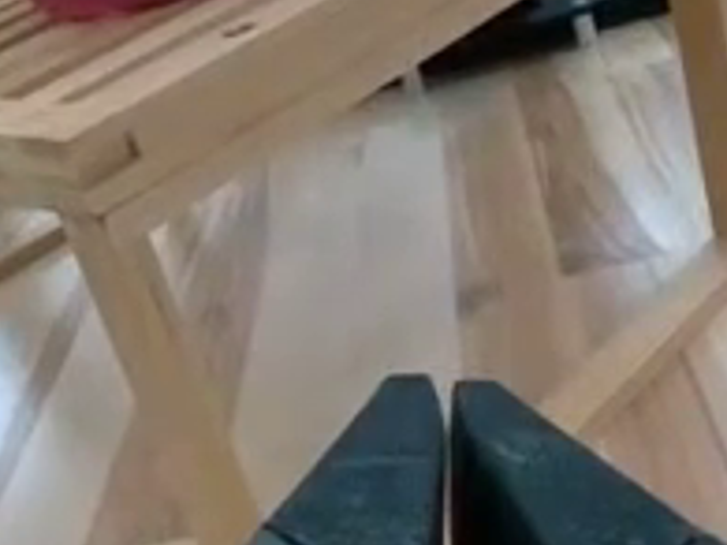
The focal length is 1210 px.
> When you look at this picture and think about how far things are from the camera, which would you say is nearer, the surface at (x=676, y=266) or the surface at (x=35, y=319)?
surface at (x=676, y=266)
> When you look at this picture and think about how far things are from the camera, which would you say is nearer, the surface at (x=479, y=199) or the surface at (x=113, y=457)?
surface at (x=113, y=457)
> When you look at this picture and think about how far things are from the camera, which would you say is nearer, the surface at (x=594, y=543) or the surface at (x=199, y=434)?
surface at (x=594, y=543)
> How far is the surface at (x=113, y=457) from the surface at (x=594, y=543)? [centimeters] Number only.
41.4
> How far back from the lens is the surface at (x=561, y=449)? [centimeters] Number only.
9.0
